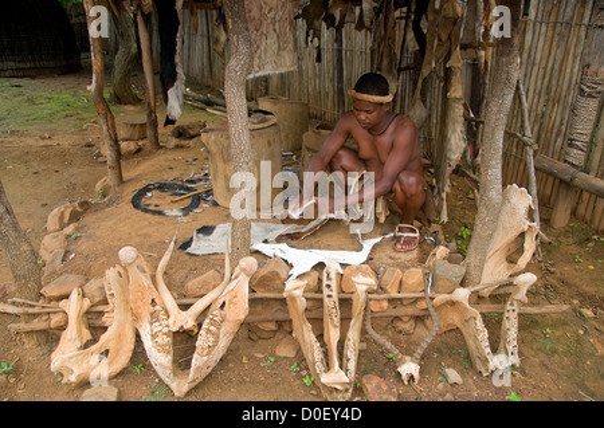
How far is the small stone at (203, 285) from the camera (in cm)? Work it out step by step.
Endpoints: (183, 293), (223, 272)
Real span ≈ 28.6 cm
Apparent span = √((223 − 183)² + (293 − 272)²) = 45 px
Focal length ≈ 430 px
Depth = focal length × real span ÷ apparent span = 430 × 28.6 ÷ 45 = 273.3 cm
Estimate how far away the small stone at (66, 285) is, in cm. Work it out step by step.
Endpoints: (46, 298), (82, 275)
Real span ≈ 27.6 cm
Apparent span = √((82 − 46)² + (298 − 275)²) = 43 px
Depth = focal length × real span ÷ apparent span = 430 × 27.6 ÷ 43 = 276.0 cm
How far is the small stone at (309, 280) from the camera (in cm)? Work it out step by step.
Endpoints: (311, 269), (311, 292)
Real span ≈ 14.7 cm
Apparent span = 292 − 269 = 23 px
Depth = focal length × real span ÷ apparent span = 430 × 14.7 ÷ 23 = 274.8 cm
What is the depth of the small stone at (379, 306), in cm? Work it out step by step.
Endpoints: (370, 306), (388, 305)
Real span ≈ 11.9 cm
Apparent span = √((388 − 370)² + (306 − 305)²) = 18 px
Depth = focal length × real span ÷ apparent span = 430 × 11.9 ÷ 18 = 284.3 cm
